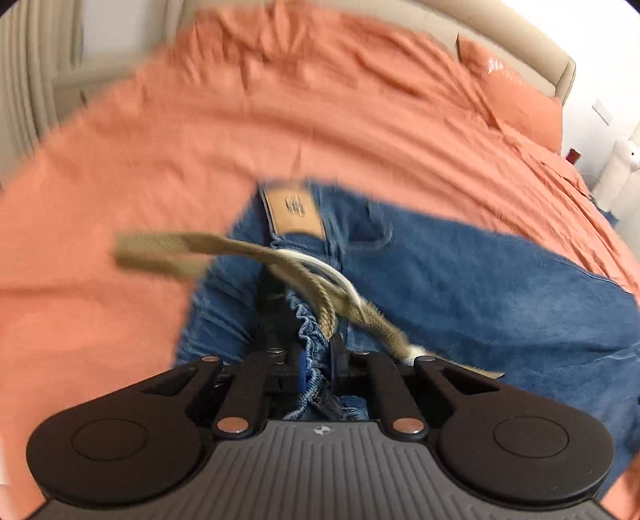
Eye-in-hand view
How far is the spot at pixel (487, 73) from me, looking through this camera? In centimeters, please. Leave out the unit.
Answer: 84.6
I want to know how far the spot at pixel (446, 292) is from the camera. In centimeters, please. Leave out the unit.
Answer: 28.0
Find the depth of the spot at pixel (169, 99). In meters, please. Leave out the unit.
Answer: 0.366
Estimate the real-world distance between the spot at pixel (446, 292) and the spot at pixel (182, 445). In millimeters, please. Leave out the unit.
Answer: 278
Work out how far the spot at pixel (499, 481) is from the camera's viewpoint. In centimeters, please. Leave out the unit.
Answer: 3.7
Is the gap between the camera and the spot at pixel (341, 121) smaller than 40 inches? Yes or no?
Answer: Yes
